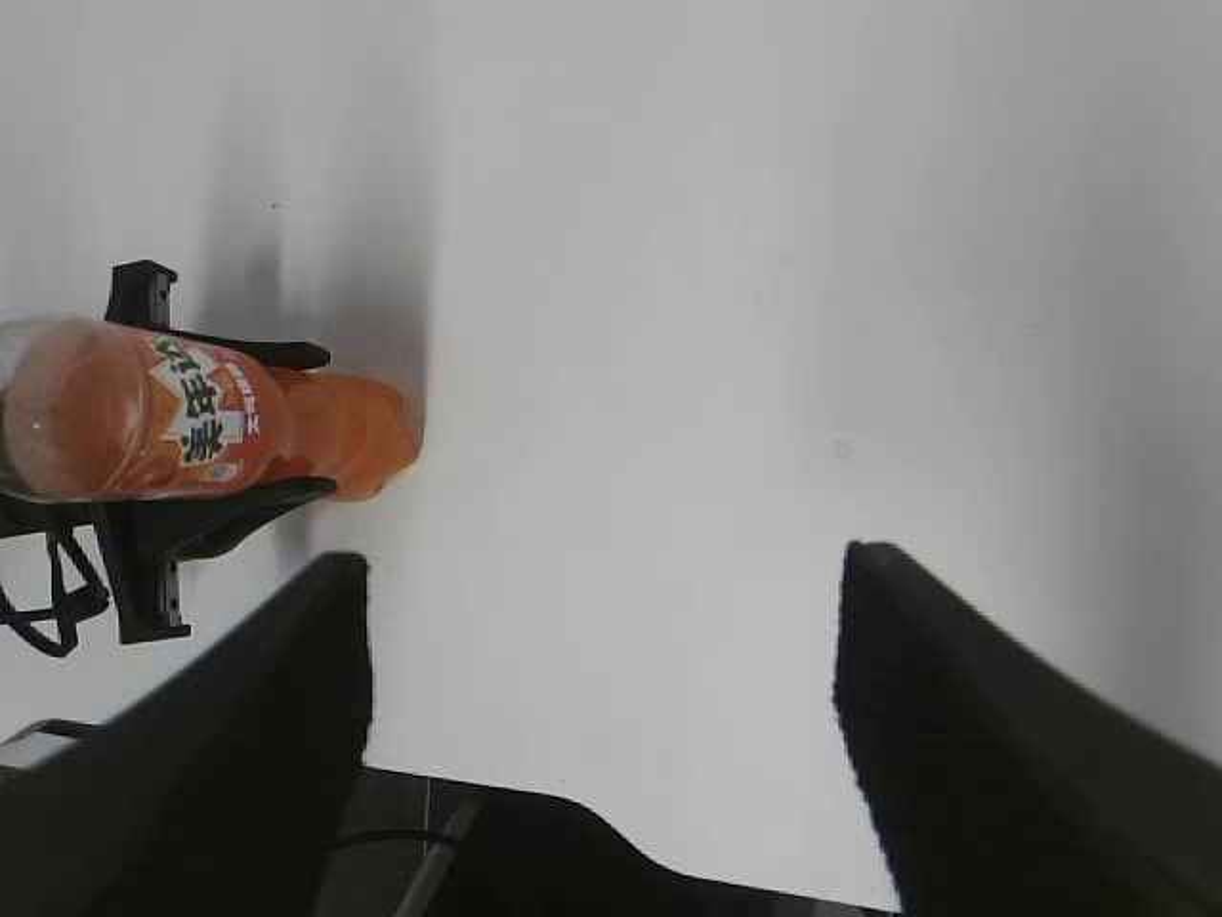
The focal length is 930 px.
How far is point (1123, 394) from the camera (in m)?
0.366
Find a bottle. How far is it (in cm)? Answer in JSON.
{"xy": [121, 411], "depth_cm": 29.9}
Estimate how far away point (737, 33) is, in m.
0.426
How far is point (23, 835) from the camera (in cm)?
6.5
